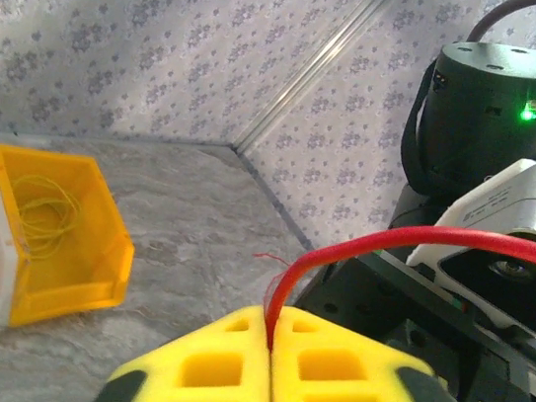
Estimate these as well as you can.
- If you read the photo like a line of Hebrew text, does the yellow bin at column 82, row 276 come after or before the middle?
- after
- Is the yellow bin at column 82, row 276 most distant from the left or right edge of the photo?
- right
